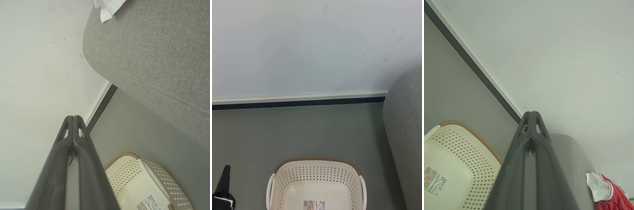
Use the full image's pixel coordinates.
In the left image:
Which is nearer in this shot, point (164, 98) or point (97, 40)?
point (164, 98)

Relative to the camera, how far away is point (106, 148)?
0.71 metres

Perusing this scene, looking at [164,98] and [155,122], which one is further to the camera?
[155,122]

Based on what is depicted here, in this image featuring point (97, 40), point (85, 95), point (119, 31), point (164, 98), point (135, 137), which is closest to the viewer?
point (164, 98)

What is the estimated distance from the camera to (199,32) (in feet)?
0.50

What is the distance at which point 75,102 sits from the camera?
27.56 inches

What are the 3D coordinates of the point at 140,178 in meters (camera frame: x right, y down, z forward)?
(0.130, 0.268, 0.526)

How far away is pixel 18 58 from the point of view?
1.670ft

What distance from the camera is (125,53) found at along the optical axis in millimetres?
249

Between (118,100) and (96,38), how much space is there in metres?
0.42

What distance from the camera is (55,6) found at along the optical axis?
492 mm

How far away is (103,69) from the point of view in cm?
34.8

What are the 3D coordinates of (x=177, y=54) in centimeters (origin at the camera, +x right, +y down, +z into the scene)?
(7.6, -5.3, 17.1)

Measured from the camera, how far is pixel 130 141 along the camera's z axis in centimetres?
61.5

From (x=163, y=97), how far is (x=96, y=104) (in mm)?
560

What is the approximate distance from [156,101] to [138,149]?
405 mm

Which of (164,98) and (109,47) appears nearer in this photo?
(164,98)

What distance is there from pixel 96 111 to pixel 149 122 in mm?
286

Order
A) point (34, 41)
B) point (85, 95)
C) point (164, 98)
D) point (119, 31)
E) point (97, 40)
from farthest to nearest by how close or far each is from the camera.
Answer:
point (85, 95) → point (34, 41) → point (97, 40) → point (119, 31) → point (164, 98)

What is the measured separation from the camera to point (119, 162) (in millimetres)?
459

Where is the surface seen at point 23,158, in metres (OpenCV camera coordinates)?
(-0.466, 0.309, 0.731)

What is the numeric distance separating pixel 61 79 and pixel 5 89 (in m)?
0.24

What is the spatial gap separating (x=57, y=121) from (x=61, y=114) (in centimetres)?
4.7
